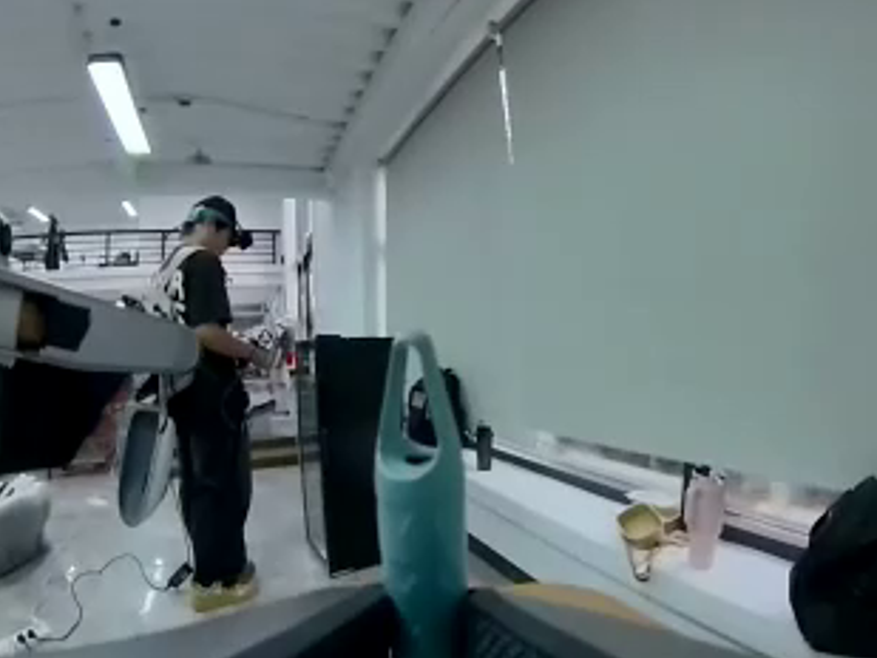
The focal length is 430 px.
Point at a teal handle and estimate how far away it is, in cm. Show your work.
Location: (418, 483)
Edges: (381, 553), (466, 550)
Size in pixels = √((466 - 381)² + (553 - 550)²) = 85 px
True size ≈ 2.1 cm
Distance from the camera = focal length · true size / size in pixels = 430 · 2.1 / 85 = 10.6 cm
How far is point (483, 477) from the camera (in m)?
1.942
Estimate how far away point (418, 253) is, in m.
2.762
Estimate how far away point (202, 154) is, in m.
3.325
